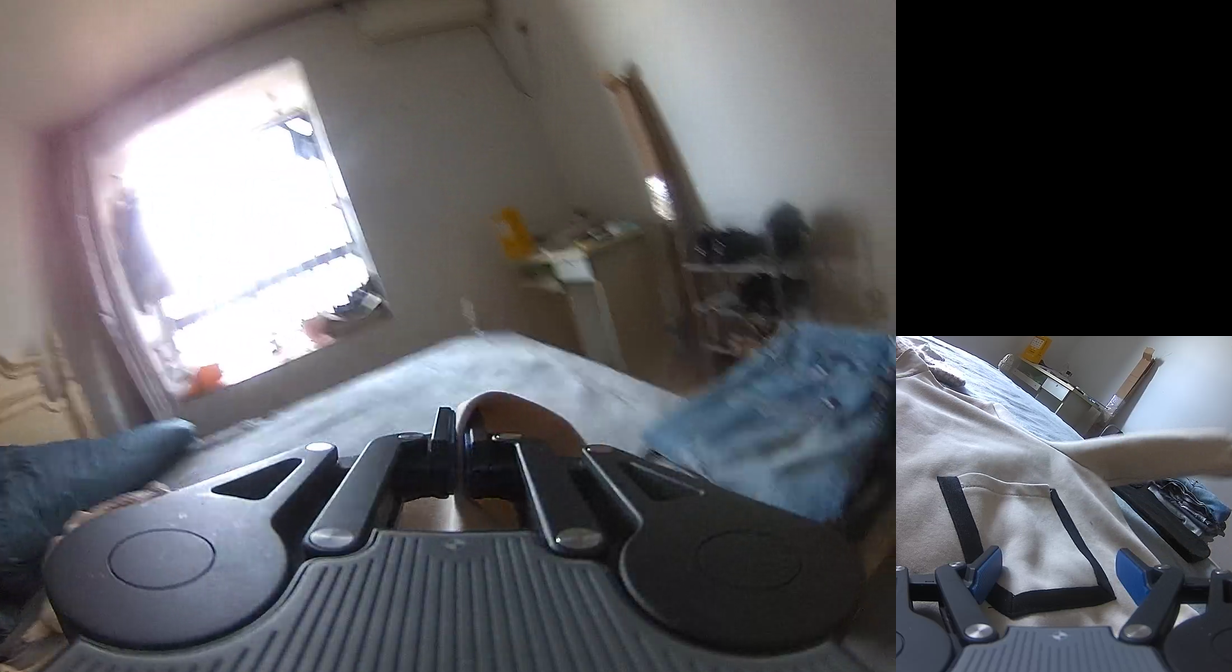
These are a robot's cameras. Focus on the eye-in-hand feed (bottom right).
Does the low cabinet at column 1056, row 388 appear closer to the camera than the point at column 1062, row 592 in this picture?
(1) No
(2) Yes
1
What distance separates the low cabinet at column 1056, row 388 from the cream zip jacket at column 941, row 446?
(1) 1823 millimetres
(2) 3371 millimetres
1
Depth reading at the cream zip jacket at column 941, row 446?
(1) 211 millimetres
(2) 405 millimetres
1
Does the camera see the point at column 1227, row 378 at a greater distance than the point at column 1218, row 505?
(1) No
(2) Yes
2
How far into the scene is the point at column 1057, row 472, counting from the camera?
(1) 671 millimetres
(2) 435 millimetres
(3) 281 millimetres
(4) 182 millimetres
3
Please report the distance between the lens and the point at column 1188, row 525.
(1) 670 millimetres
(2) 1164 millimetres
1
For the point at column 950, row 501 and the point at column 1183, row 493, whose distance to the camera is larger?
(1) the point at column 1183, row 493
(2) the point at column 950, row 501
1
